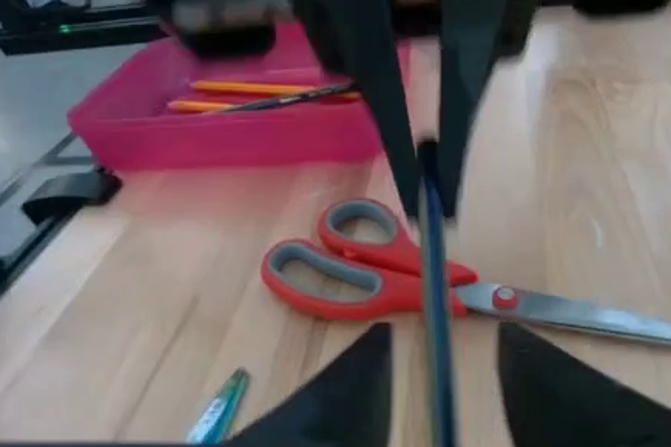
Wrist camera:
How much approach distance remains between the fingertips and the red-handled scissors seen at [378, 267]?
118 mm in the pointing direction.
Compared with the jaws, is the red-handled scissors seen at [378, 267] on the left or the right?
Left, that's it.
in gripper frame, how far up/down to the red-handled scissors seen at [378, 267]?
Move the gripper 31 mm down.
